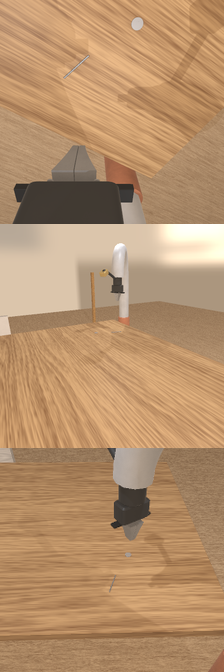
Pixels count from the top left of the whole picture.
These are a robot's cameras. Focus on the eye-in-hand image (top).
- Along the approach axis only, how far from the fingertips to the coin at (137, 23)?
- 0.185 m
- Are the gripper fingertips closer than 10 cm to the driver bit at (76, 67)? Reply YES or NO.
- NO
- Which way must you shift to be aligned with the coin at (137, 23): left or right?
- right
